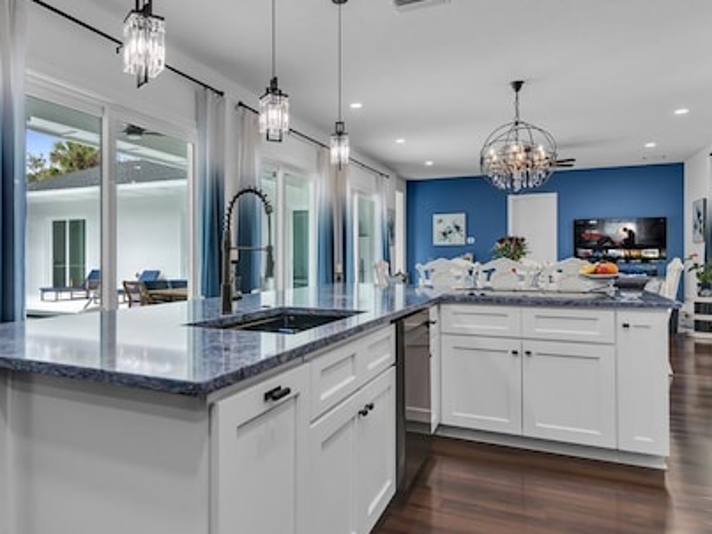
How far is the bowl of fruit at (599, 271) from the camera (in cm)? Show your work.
Edge pixels: (579, 271), (618, 271)
Real span ≈ 28.0 cm
Span in the image = 618 - 579 = 39 px
Focal length ≈ 550 px
Depth = focal length * real span / span in the image = 550 * 28.0 / 39 = 394.9 cm
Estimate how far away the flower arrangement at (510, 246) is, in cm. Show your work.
Edge pixels: (492, 250), (527, 250)
Real span ≈ 34.3 cm
Span in the image = 527 - 492 = 35 px
Depth = focal length * real span / span in the image = 550 * 34.3 / 35 = 539.0 cm
